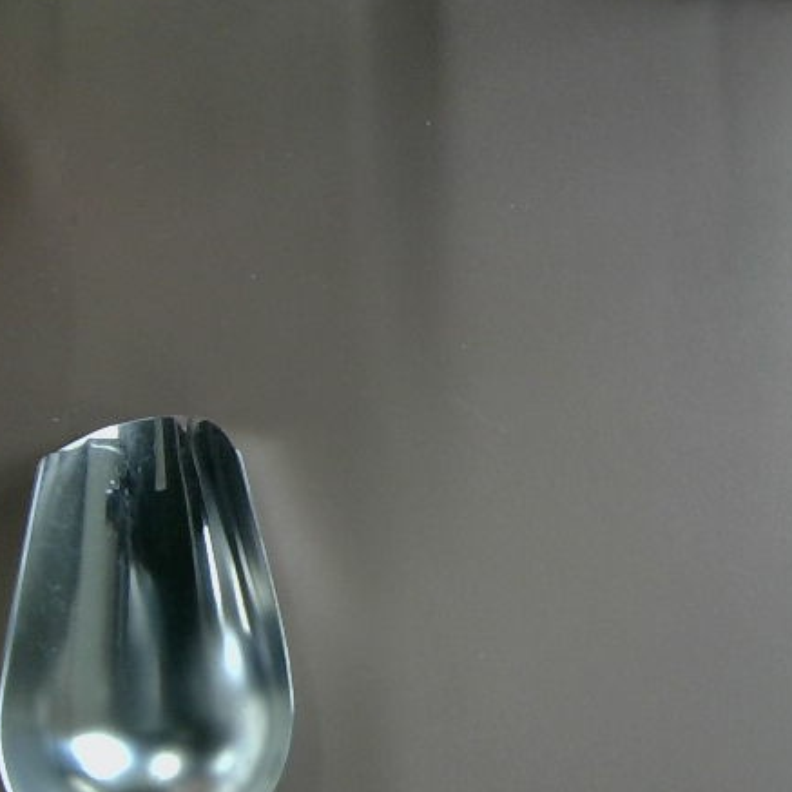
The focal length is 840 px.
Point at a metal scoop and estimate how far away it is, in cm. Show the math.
Position in the image: (144, 649)
Opposite edges: (6, 640), (285, 640)
Apparent size = 285 − 6 = 279 px
Physical size ≈ 9.1 cm
Depth = focal length × physical size / apparent size = 840 × 9.1 / 279 = 27.4 cm
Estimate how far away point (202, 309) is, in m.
0.300
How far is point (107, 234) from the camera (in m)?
0.298
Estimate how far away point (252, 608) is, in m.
0.283
